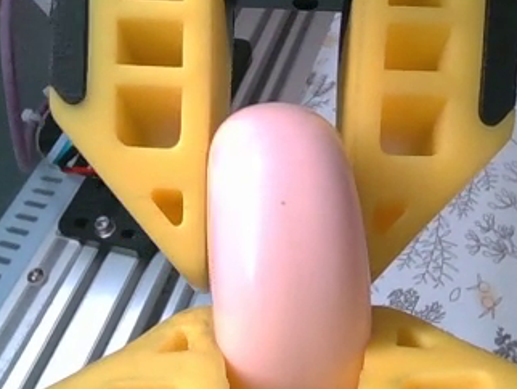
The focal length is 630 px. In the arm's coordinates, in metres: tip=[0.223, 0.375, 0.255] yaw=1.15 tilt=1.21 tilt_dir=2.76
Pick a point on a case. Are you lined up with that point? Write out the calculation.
Case: pixel (286, 237)
Going straight down, the gripper lands at: (290, 346)
Offset right in the image ~ 0.002 m
Offset up in the image ~ 0.004 m
Image right, in the arm's axes = (cos(yaw), sin(yaw)) = (cos(1.15), sin(1.15)) = (0.408, 0.913)
Image up, in the arm's axes = (-sin(yaw), cos(yaw)) = (-0.913, 0.408)
Move = offset right * image right + offset up * image up = 0.002 * (0.408, 0.913) + 0.004 * (-0.913, 0.408) = (-0.003, 0.003) m
Target = tip + move = (0.223, 0.375) + (-0.003, 0.003) = (0.220, 0.378) m
Distance to move = sqrt((-0.003)**2 + 0.003**2) = 0.004 m
Lined up (within 0.02 m)? 0.004 < 0.02, so yes
